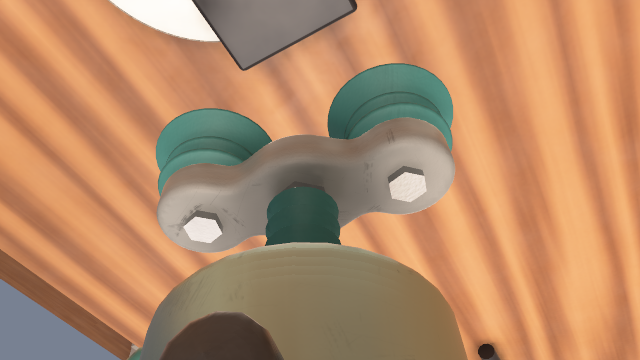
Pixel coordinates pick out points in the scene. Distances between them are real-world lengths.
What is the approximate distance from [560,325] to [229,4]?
51.9 cm

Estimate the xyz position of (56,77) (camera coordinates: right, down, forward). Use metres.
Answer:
(-0.192, -0.075, 0.361)

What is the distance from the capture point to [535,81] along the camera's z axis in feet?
1.250

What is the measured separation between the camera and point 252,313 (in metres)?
0.060

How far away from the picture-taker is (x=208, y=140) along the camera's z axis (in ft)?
0.402

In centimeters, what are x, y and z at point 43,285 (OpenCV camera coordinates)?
(-91.4, 34.9, 163.9)

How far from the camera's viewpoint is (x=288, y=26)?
0.321 meters

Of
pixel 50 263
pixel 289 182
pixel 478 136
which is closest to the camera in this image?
pixel 289 182

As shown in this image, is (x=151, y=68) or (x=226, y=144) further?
(x=151, y=68)

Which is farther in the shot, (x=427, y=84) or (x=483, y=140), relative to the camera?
(x=483, y=140)

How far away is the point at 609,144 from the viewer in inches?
16.61

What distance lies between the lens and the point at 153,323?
2.85 inches

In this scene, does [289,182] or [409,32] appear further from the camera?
[409,32]

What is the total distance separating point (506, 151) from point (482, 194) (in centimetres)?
4.9

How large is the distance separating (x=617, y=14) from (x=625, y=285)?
32.6 centimetres

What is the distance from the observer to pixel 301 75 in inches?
14.51

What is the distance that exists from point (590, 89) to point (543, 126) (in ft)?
0.142

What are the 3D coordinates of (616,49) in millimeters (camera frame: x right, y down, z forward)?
(220, -97, 367)

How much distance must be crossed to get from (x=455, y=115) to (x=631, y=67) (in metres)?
0.134

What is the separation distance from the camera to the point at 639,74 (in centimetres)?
38.1

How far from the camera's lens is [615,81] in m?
0.384

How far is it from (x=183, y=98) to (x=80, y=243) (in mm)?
193

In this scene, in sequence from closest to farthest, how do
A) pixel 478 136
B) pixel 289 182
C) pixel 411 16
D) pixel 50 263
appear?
pixel 289 182, pixel 411 16, pixel 478 136, pixel 50 263
